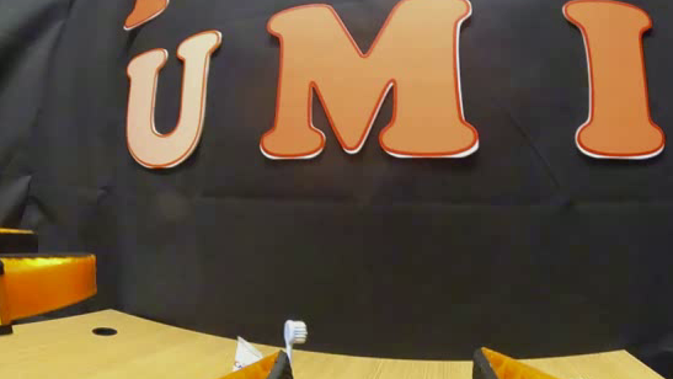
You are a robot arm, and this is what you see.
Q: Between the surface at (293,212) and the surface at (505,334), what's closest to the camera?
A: surface at (505,334)
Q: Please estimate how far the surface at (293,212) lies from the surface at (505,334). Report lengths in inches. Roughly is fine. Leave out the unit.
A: 16
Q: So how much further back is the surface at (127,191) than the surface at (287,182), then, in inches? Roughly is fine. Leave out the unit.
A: 5
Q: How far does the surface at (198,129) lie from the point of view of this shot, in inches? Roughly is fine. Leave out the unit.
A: 28
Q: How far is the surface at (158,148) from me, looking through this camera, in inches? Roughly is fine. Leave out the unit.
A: 30
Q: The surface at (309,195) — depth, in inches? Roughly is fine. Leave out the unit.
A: 25
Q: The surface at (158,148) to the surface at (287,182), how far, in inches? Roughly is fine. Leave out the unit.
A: 12
